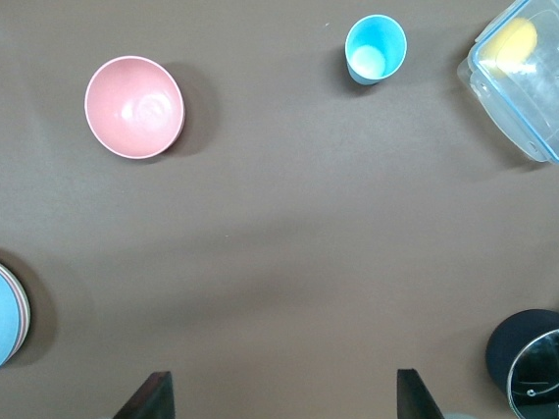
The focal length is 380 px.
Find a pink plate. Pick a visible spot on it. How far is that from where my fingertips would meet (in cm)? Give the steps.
Where the fingertips would meet: at (287, 375), depth: about 16.4 cm
Pink plate: at (134, 103), depth: about 55.2 cm
Forward = object depth - fingertip depth = 55.2 - 16.4 = 38.8 cm
Right of the fingertips: about -24.9 cm
Down from the fingertips: about -25.5 cm
Distance = sqrt(forward^2 + right^2 + down^2) = sqrt(38.8^2 + (-24.9)^2 + (-25.5)^2) = 52.7 cm
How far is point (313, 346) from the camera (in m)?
0.625
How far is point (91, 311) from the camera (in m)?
0.621
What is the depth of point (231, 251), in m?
0.600
